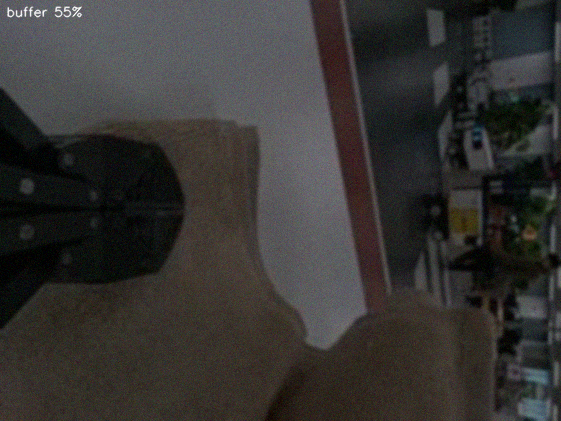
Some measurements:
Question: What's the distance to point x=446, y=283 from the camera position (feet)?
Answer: 20.1 ft

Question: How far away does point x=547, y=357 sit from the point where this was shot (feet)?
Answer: 29.0 ft

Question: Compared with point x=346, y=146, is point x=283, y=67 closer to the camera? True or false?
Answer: True

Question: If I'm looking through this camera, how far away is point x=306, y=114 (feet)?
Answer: 1.2 ft

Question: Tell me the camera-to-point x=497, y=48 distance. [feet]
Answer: 39.0 ft

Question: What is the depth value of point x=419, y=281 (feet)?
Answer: 14.9 ft

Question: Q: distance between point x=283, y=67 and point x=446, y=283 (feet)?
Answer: 21.5 ft

